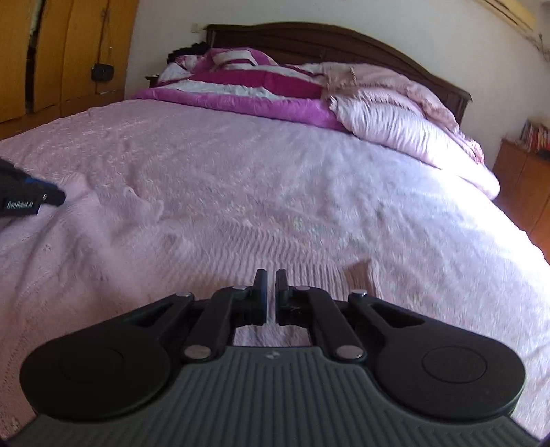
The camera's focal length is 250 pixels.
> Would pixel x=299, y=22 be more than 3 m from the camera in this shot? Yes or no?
No
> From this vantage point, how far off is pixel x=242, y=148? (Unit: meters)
0.546 m or so.
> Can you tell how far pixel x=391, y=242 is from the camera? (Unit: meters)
It's 0.320 m away.
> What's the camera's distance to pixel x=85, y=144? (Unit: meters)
0.435 m, roughly.
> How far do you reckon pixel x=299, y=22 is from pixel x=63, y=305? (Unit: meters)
My estimate is 2.055 m.
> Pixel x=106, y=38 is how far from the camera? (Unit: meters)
1.540 m from the camera.
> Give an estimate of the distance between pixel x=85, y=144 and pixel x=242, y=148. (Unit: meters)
Just about 0.363 m.
